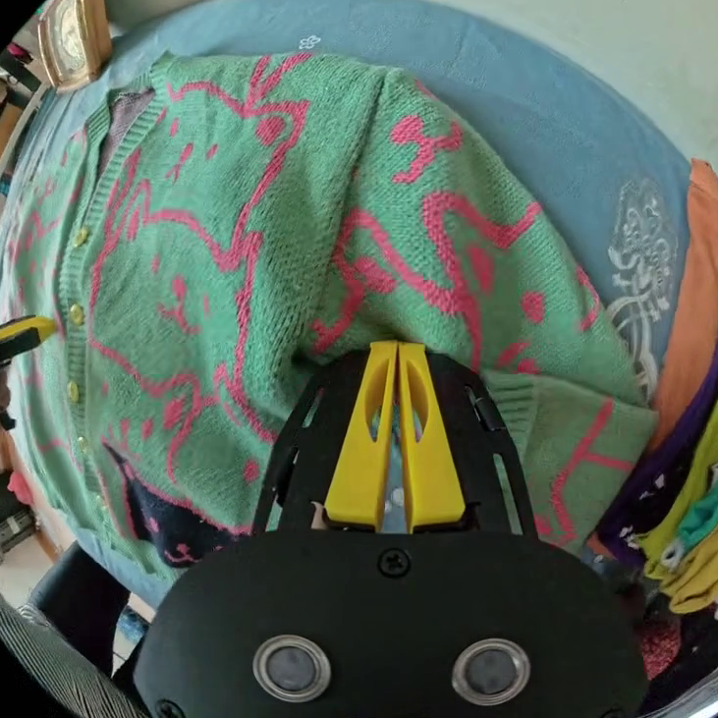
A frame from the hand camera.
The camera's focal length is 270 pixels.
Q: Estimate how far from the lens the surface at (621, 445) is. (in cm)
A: That's 15.4 cm.
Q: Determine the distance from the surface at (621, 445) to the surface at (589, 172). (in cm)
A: approx 23.8 cm
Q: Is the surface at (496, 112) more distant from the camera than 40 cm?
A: nope
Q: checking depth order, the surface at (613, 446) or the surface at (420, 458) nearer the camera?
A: Pretty sure it's the surface at (420, 458).
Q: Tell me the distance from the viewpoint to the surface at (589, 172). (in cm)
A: Looks like 14.5 cm.
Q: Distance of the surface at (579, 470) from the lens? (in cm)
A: The camera is 16.2 cm from the surface at (579, 470).
